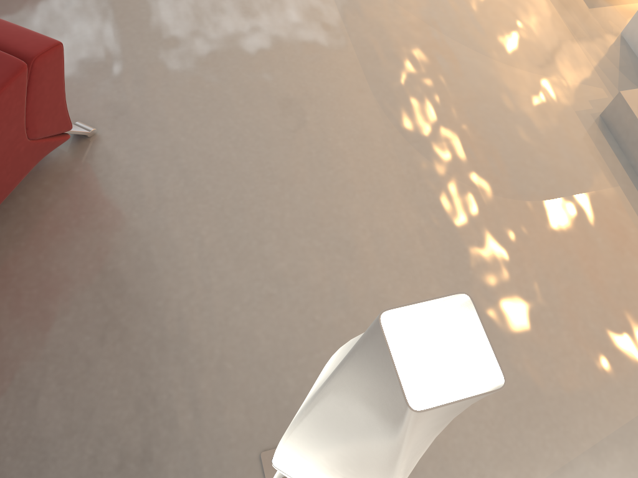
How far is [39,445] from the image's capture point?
2.10 m

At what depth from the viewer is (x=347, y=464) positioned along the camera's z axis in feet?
2.74

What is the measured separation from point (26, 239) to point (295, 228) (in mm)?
1216

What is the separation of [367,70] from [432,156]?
666 mm

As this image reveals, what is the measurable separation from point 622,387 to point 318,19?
256 cm

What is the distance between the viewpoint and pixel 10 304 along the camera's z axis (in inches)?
92.1

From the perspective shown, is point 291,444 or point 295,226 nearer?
point 291,444

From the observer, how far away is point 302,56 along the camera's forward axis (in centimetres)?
319

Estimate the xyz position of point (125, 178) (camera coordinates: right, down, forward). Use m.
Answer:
(-0.94, -0.29, 2.68)

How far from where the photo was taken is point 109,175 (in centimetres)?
268

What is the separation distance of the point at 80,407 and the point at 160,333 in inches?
16.3

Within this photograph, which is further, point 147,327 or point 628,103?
point 628,103

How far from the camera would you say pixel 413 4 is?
3499mm

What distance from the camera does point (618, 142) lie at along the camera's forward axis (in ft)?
10.3

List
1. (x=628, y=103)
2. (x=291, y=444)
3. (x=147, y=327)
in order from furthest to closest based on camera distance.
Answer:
(x=628, y=103)
(x=147, y=327)
(x=291, y=444)

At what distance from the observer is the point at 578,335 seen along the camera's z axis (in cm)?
256

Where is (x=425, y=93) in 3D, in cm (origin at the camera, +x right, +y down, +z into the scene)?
(61, -83, 315)

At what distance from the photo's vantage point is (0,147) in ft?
6.99

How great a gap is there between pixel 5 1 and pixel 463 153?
2.71 metres

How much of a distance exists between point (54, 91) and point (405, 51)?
197cm

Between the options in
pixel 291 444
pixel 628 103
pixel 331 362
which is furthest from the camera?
pixel 628 103

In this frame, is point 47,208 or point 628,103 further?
point 628,103

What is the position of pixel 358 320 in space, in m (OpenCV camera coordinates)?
(0.18, 0.37, 2.47)
